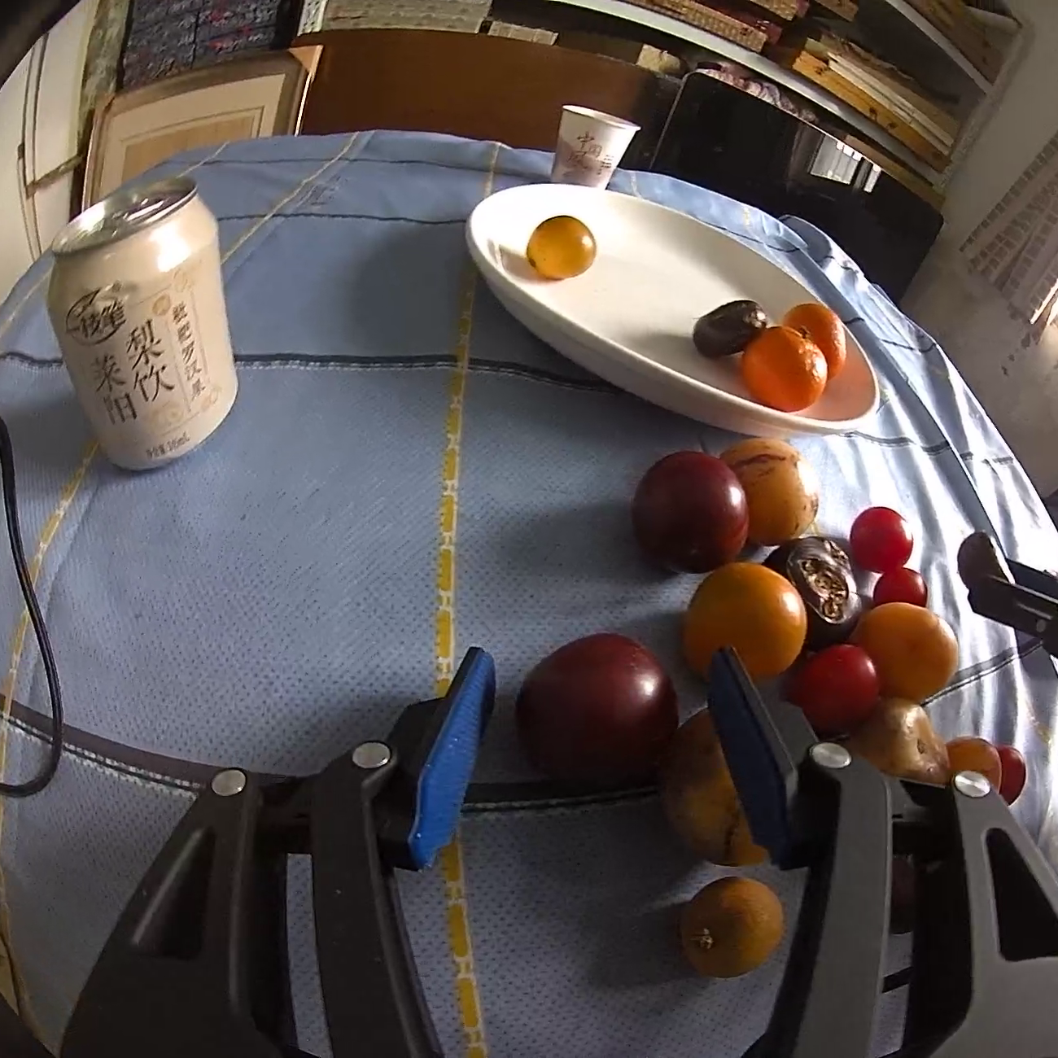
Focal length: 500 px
From the camera, how far is the paper cup, in centimeters? Answer in a sentence. Answer: The camera is 33.9 cm from the paper cup.
From this photo, how wide is the dark round fruit at pixel (689, 504), in centimeters? Answer in a sentence. Answer: It measures about 3.7 cm.
The large orange at pixel (911, 648) or the white plate, which one's closer? Answer in a sentence. Answer: That would be the large orange.
